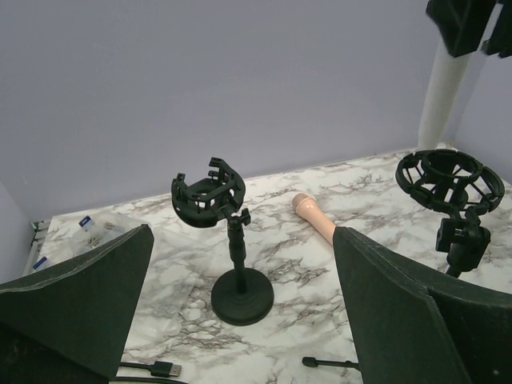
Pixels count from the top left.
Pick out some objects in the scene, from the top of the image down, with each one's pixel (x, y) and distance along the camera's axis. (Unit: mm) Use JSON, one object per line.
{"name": "white plastic tube", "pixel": [447, 74], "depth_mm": 301}
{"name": "black ring stand", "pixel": [454, 183], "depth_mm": 283}
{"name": "beige dildo", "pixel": [305, 206], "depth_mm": 673}
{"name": "clear plastic bag", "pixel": [102, 227], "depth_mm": 670}
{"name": "black rod", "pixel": [238, 254], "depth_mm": 465}
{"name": "clear plastic bag", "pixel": [178, 262], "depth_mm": 612}
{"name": "black ring stand", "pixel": [242, 296], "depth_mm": 530}
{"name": "black USB cable", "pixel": [158, 369], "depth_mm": 447}

